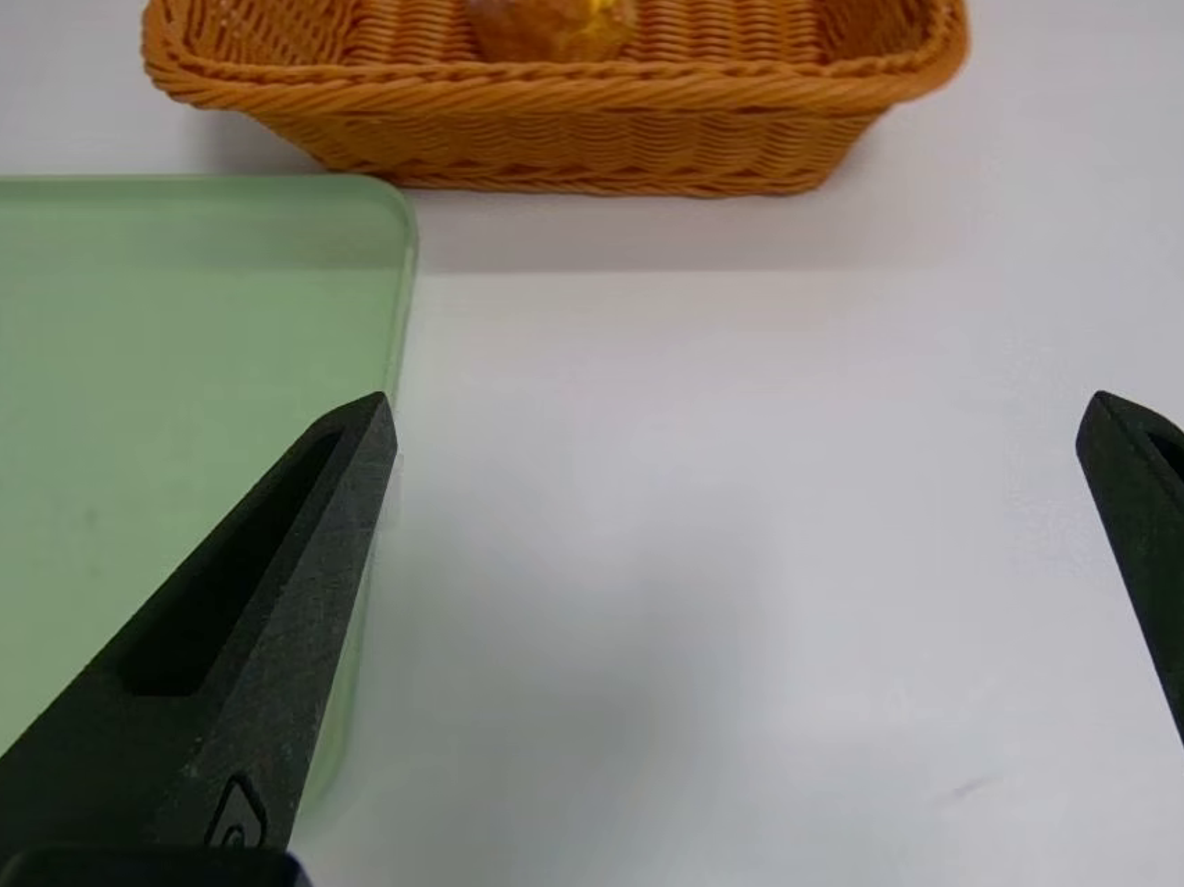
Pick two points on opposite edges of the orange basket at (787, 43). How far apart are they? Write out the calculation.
True size ~ 28.2 cm
Edges: (150, 76), (951, 76)
Apparent size = 951 - 150 = 801 px
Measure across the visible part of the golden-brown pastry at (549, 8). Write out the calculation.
True size ~ 7.6 cm
Edges: (468, 8), (636, 8)
Apparent size = 636 - 468 = 168 px
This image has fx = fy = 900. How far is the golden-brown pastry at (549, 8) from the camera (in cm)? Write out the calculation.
Depth = focal length * true size / apparent size = 900 * 7.6 / 168 = 40.7 cm
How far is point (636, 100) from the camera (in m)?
0.312
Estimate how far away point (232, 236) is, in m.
0.387
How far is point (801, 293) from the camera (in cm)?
37.6
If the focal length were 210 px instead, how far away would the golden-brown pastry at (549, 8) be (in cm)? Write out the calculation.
Depth = focal length * true size / apparent size = 210 * 7.6 / 168 = 9.5 cm
